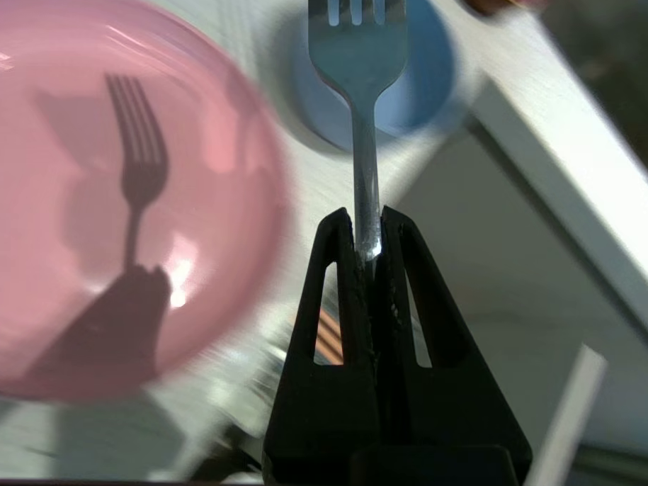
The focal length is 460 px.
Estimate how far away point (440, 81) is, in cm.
31.0
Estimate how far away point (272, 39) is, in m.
0.315
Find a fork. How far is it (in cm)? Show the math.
Location: (146, 166)
Opposite edges: (122, 172), (168, 167)
Apparent size = √((168 − 122)² + (172 − 167)²) = 46 px
True size ≈ 2.4 cm
Distance from the camera = focal length × true size ÷ apparent size = 460 × 2.4 ÷ 46 = 24.0 cm
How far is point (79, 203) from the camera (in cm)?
23.5
